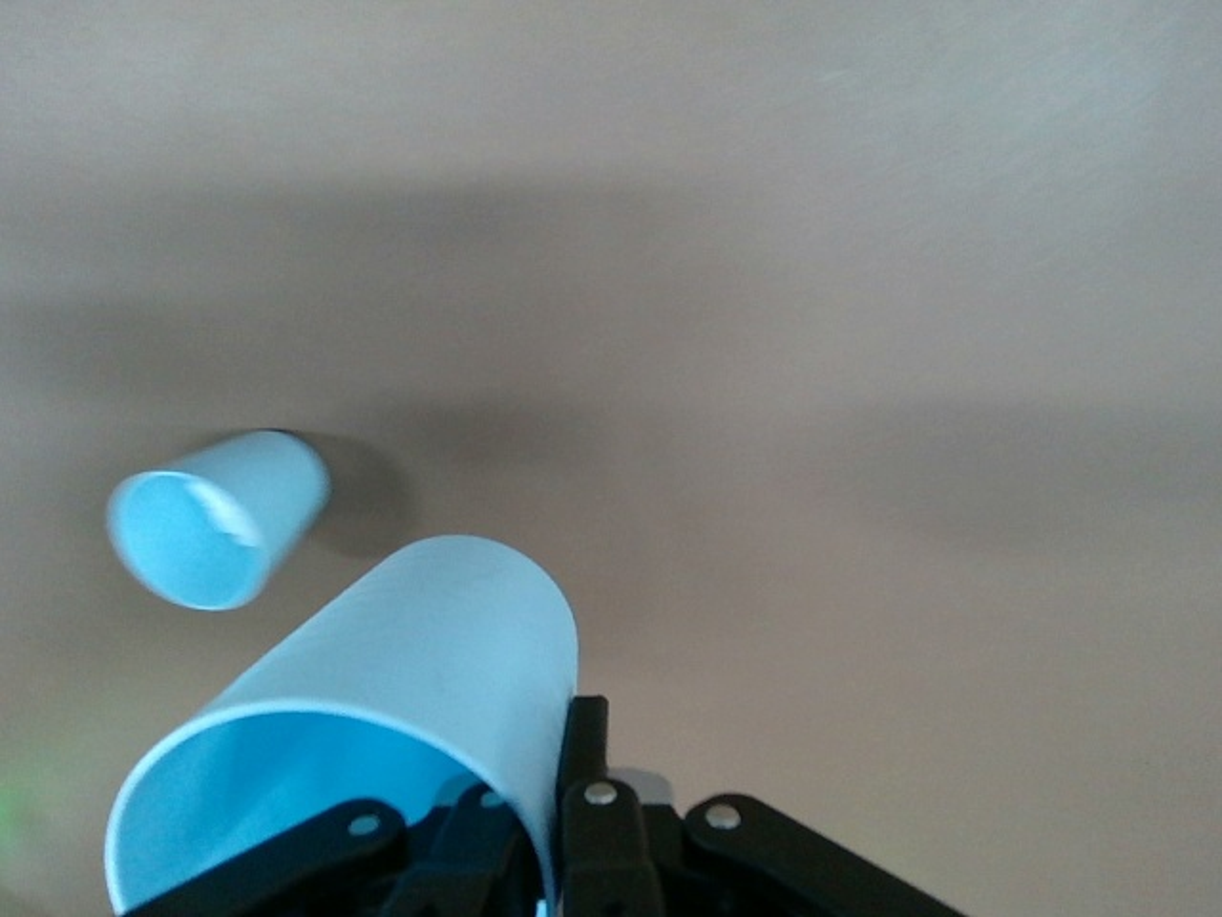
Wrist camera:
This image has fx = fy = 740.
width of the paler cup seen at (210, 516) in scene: 75 mm
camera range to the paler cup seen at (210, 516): 395 mm
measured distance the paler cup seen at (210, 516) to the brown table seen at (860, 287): 353 mm
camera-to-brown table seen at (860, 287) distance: 340 mm
